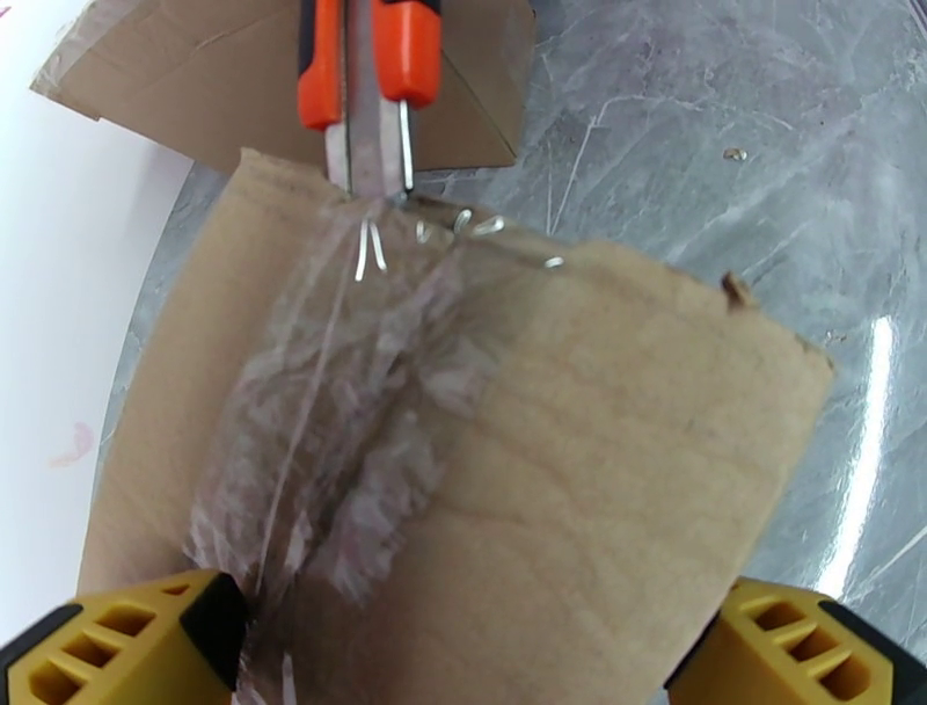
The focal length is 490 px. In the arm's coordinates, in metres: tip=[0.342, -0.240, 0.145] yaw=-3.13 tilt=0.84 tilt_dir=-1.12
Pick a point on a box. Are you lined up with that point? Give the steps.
Box: pixel (195, 74)
Spot straight below the gripper: (464, 602)
Offset right in the image ≈ -0.135 m
Offset up in the image ≈ 0.210 m
Image right, in the arm's axes = (cos(yaw), sin(yaw)) = (cos(-3.13), sin(-3.13)) = (-1.000, -0.012)
Image up, in the arm's axes = (-sin(yaw), cos(yaw)) = (0.012, -1.000)
Move = offset right × image right + offset up × image up = -0.135 × (-1.000, -0.012) + 0.210 × (0.012, -1.000) = (0.138, -0.208) m
Goal = tip + move = (0.342, -0.240) + (0.138, -0.208) = (0.480, -0.448) m
Distance to move = √(0.138² + (-0.208)²) = 0.250 m
Lined up (within 0.02 m)? 0.250 ≥ 0.02, so no
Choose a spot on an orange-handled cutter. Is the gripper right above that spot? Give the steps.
Orange-handled cutter: pixel (369, 52)
Spot straight below the gripper: (464, 602)
Offset right in the image ≈ -0.001 m
Offset up in the image ≈ 0.104 m
Image right, in the arm's axes = (cos(yaw), sin(yaw)) = (cos(-3.13), sin(-3.13)) = (-1.000, -0.012)
Image up, in the arm's axes = (-sin(yaw), cos(yaw)) = (0.012, -1.000)
Move = offset right × image right + offset up × image up = -0.001 × (-1.000, -0.012) + 0.104 × (0.012, -1.000) = (0.002, -0.104) m
Goal = tip + move = (0.342, -0.240) + (0.002, -0.104) = (0.344, -0.344) m
Distance to move = √(0.002² + (-0.104)²) = 0.104 m
Lined up (within 0.02 m)? 0.104 ≥ 0.02, so no
